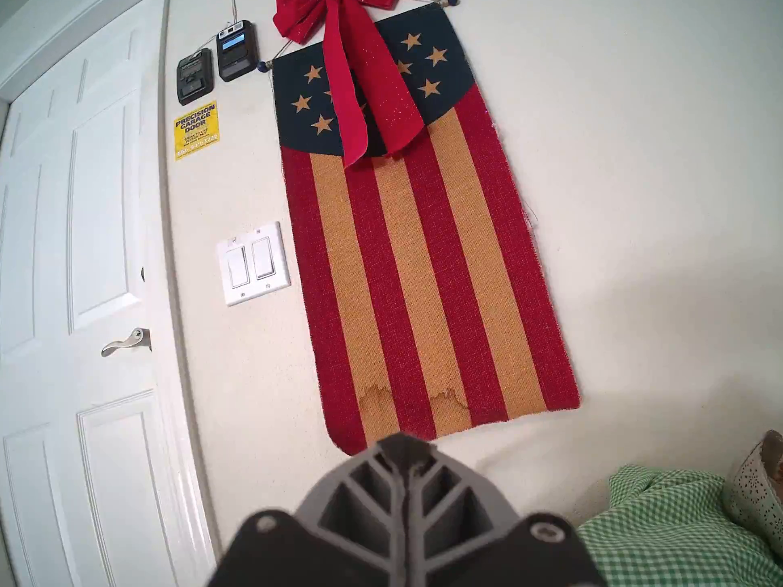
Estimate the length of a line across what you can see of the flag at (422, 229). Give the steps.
Actual size ≈ 34.1 cm
Endpoints: (299, 267), (519, 200)
Size in pixels = √((519 - 299)² + (267 - 200)²) = 230 px
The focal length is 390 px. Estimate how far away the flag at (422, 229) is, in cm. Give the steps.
Depth = focal length · actual size / size in pixels = 390 · 34.1 / 230 = 57.8 cm
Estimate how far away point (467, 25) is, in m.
0.612
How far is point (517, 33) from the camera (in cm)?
59.3
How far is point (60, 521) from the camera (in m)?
0.761
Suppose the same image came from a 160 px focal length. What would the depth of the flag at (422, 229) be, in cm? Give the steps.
Depth = focal length · actual size / size in pixels = 160 · 34.1 / 230 = 23.7 cm
